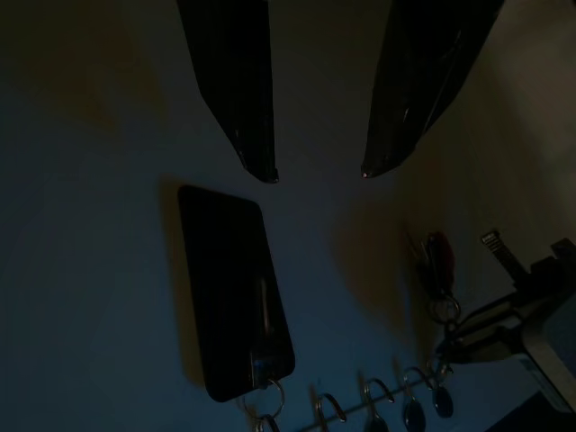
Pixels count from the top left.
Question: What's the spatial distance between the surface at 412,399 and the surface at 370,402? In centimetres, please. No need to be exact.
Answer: 5 centimetres

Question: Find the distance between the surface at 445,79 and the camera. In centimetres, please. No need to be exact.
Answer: 7 centimetres

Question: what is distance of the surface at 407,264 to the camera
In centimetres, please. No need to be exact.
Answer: 30 centimetres

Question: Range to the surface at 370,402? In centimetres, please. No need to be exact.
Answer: 21 centimetres

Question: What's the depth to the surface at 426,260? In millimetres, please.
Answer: 314 millimetres

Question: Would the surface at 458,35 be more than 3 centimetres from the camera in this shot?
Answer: Yes

